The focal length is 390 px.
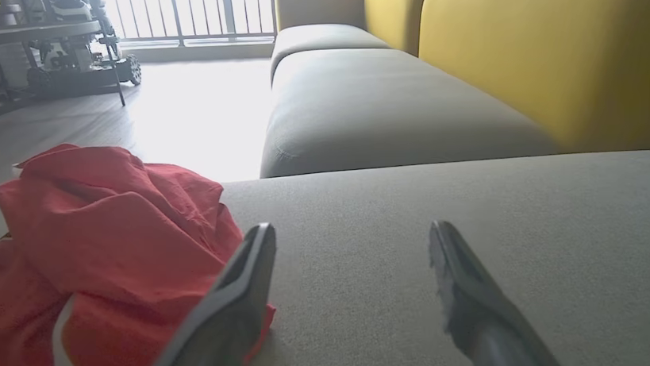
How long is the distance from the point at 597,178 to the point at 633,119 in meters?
0.31

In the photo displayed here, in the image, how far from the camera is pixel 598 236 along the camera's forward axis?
0.34 m

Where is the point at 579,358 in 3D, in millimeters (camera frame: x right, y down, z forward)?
(162, 112, 238)

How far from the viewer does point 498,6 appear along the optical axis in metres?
0.93

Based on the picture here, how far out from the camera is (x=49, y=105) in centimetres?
230.3

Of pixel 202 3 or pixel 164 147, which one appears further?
pixel 202 3

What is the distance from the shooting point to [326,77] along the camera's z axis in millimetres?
1052

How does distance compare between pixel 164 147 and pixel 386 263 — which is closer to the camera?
pixel 386 263

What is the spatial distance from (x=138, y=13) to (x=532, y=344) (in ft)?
12.82

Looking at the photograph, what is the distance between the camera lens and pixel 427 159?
27.17 inches

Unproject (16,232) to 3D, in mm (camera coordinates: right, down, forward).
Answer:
(-216, 34, 279)

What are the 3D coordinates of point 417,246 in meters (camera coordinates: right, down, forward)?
(0.082, 0.056, 0.343)

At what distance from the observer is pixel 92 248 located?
0.26 m

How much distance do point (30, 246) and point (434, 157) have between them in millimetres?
587

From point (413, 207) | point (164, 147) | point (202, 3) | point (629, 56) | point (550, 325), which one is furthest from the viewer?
point (202, 3)

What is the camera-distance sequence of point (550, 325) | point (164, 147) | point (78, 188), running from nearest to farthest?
point (550, 325) → point (78, 188) → point (164, 147)

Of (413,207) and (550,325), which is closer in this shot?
(550,325)

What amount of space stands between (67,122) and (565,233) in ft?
7.42

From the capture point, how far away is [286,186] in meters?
0.46

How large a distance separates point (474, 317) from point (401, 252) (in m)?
0.27

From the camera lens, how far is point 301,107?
0.83 m

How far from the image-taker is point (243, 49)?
3296mm

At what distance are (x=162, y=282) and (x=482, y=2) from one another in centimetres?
105.9
